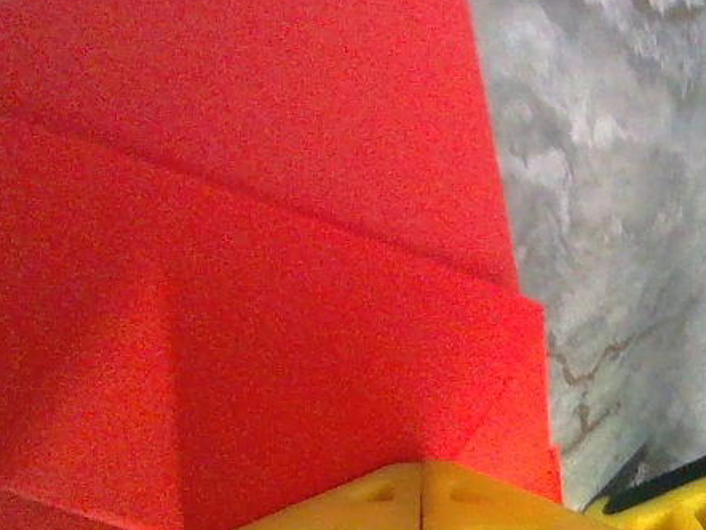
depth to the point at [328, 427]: 8 cm
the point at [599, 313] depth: 13 cm
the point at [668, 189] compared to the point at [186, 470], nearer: the point at [186, 470]
